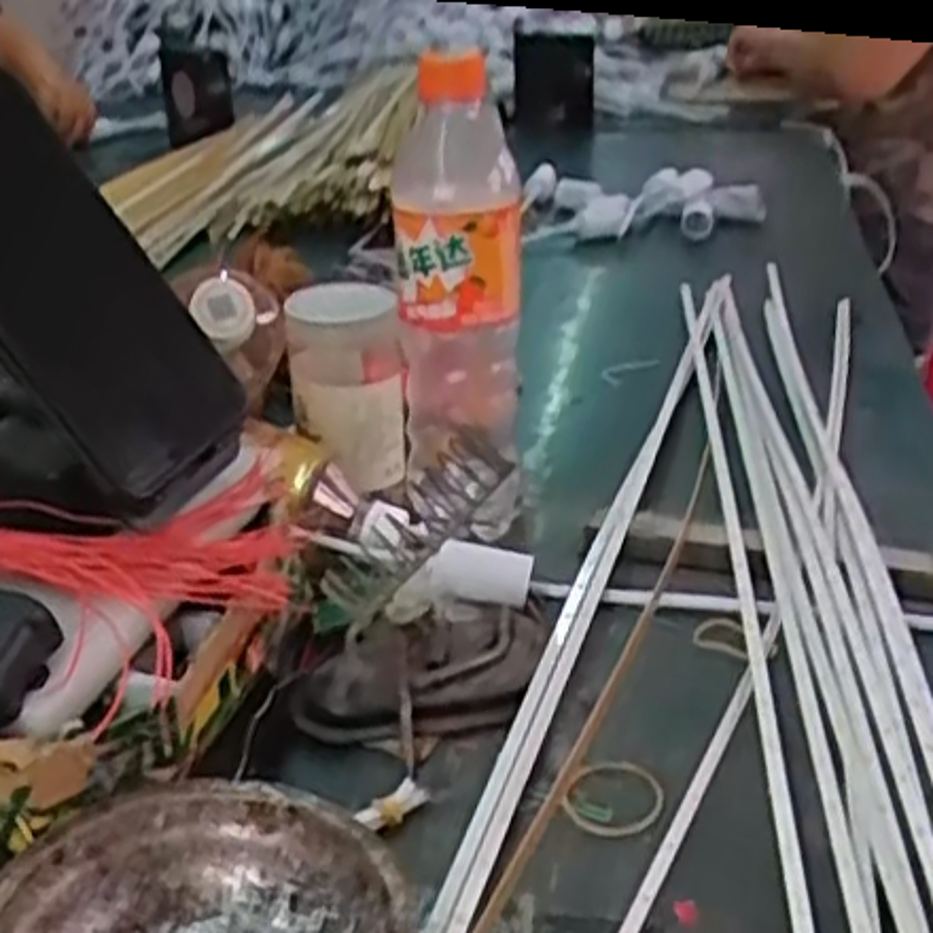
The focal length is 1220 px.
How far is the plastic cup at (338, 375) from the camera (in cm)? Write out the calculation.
Edges: (336, 282), (361, 493)
Physical size: about 11.1 cm
Size in the image = sqrt((361 - 336)^2 + (493 - 282)^2) = 212 px
Distance from the camera = focal length * physical size / size in the image = 1220 * 11.1 / 212 = 63.9 cm
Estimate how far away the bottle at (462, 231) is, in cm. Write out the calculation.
Edges: (431, 51), (431, 460)
Physical size: about 20.2 cm
Size in the image = 460 - 51 = 409 px
Distance from the camera = focal length * physical size / size in the image = 1220 * 20.2 / 409 = 60.3 cm
